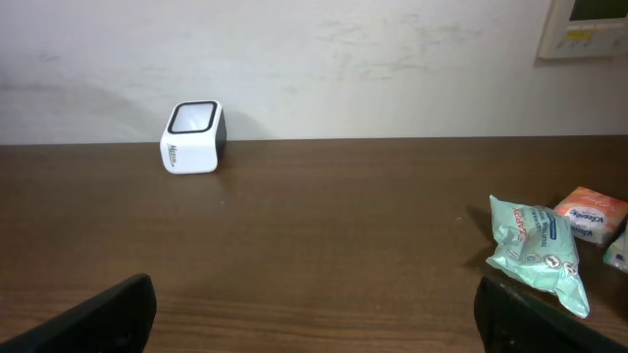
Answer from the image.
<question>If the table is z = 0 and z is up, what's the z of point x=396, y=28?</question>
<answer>19.8 centimetres</answer>
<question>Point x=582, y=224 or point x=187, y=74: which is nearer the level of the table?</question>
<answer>point x=582, y=224</answer>
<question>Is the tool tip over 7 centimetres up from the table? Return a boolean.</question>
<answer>true</answer>
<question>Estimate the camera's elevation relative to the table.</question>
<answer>25.1 centimetres</answer>
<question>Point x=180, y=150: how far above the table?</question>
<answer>4.3 centimetres</answer>
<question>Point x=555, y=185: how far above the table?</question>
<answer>0.0 centimetres</answer>
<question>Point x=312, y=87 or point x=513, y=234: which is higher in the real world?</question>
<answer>point x=312, y=87</answer>
